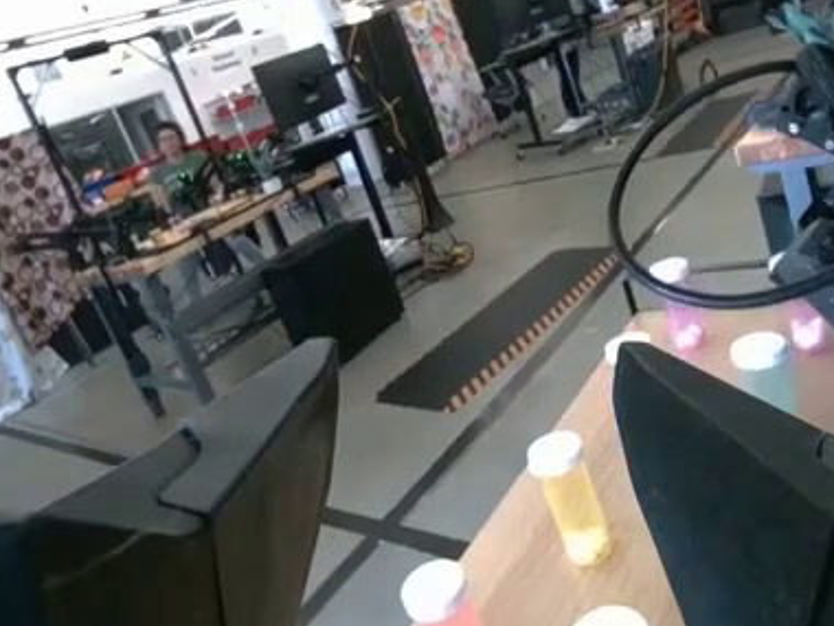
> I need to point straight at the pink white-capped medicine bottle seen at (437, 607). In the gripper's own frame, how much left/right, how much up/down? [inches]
0.2 in to the left; 6.7 in down
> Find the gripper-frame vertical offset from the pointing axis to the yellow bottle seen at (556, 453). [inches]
6.0 in down
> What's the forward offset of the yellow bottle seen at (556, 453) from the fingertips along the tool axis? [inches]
around 7.6 in
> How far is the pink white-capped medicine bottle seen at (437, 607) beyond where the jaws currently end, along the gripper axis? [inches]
around 4.6 in
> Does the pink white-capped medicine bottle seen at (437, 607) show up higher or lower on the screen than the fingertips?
lower
